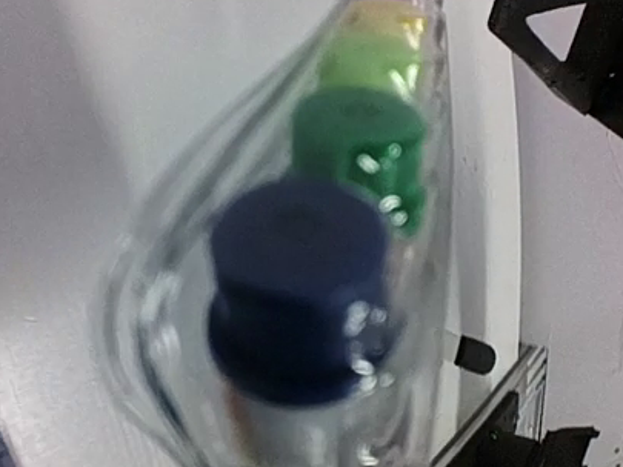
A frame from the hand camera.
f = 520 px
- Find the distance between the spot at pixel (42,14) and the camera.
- 0.193 meters
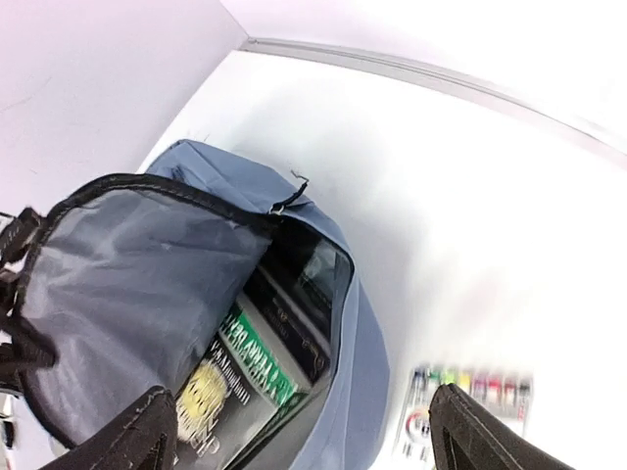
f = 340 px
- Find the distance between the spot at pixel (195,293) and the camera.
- 0.259 meters
